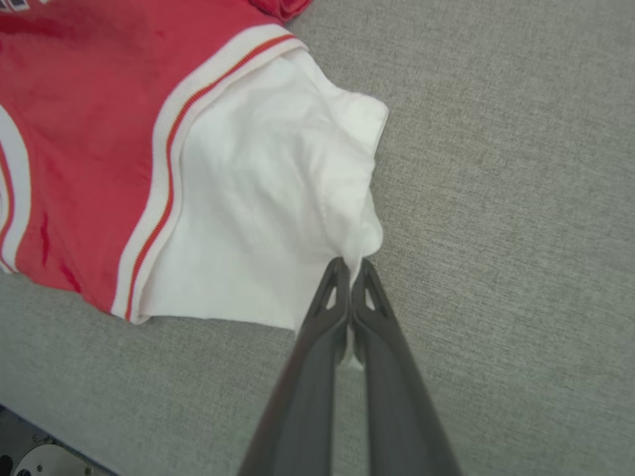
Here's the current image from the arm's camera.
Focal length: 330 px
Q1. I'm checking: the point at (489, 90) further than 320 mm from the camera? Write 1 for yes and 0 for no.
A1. 0

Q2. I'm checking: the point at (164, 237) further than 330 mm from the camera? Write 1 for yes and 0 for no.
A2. 0

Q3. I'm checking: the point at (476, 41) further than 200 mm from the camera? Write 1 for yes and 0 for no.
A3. 0

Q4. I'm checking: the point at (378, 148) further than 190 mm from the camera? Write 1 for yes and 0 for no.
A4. 0

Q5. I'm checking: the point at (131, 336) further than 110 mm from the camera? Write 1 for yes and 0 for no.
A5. 1

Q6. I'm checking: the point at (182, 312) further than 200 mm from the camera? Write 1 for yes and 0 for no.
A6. 0

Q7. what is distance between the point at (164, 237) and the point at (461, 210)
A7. 132 mm.

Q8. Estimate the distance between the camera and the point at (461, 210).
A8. 135 mm.

